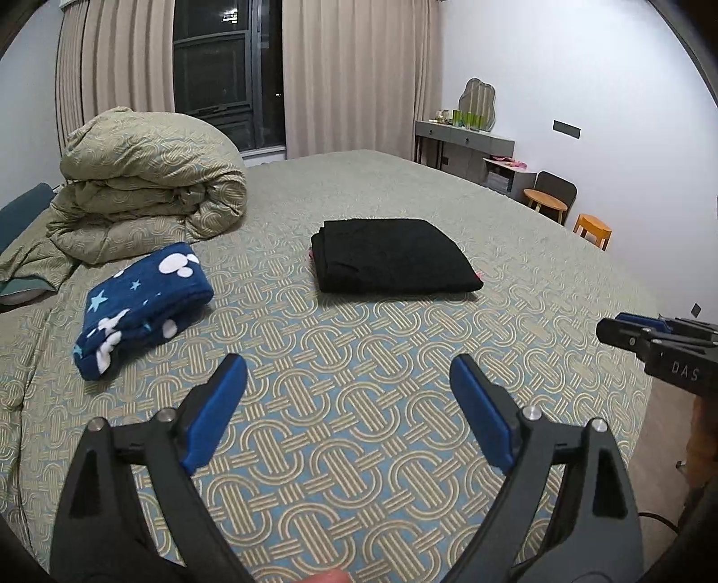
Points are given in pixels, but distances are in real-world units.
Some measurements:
The vector from the spot at (246,444) to the spot at (288,307) has a length of 23.6 cm.
The vector from the spot at (272,152) to the spot at (392,54) has a length of 141.5 cm.
The distance between the lens and the spot at (228,271) is 53.2 cm.
Out of the spot at (246,444) and the spot at (272,152), the one further from the camera is the spot at (272,152).
The distance from the camera to the spot at (550,257) is 58.1 cm.
In the comparison between the spot at (355,459) and the spot at (288,307), the closer to the camera is the spot at (355,459).
